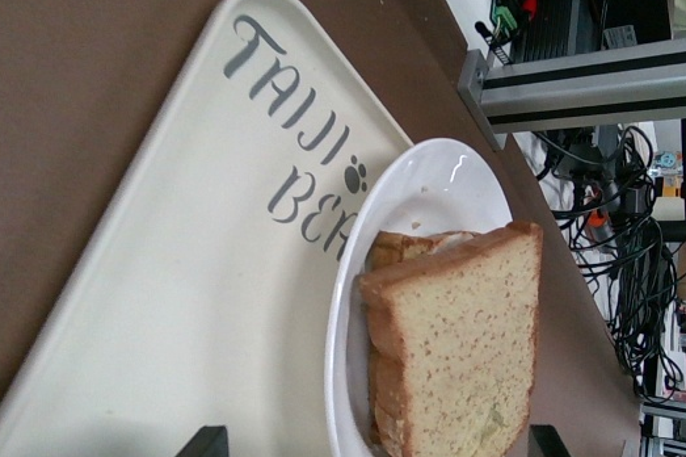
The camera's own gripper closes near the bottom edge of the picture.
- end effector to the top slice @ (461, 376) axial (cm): 9.8
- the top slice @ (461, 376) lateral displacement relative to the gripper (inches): right 1.4
